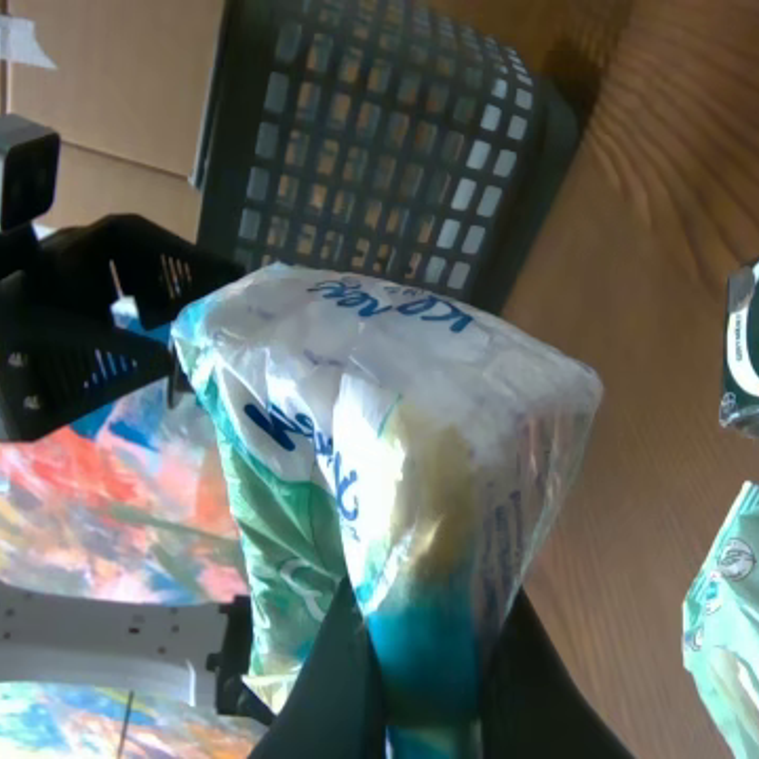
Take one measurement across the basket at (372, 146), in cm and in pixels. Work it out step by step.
Actual span ≈ 26.1 cm
Opposite edges: (207, 113), (542, 171)
Apparent span = √((542 − 207)² + (171 − 113)²) = 340 px
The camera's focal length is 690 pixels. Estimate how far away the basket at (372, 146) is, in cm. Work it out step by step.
Depth = focal length × actual span / apparent span = 690 × 26.1 / 340 = 53.0 cm
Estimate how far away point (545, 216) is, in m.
0.576
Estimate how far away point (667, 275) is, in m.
0.361
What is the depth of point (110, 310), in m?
0.386
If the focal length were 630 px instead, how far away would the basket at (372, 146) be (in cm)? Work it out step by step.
Depth = focal length × actual span / apparent span = 630 × 26.1 / 340 = 48.4 cm
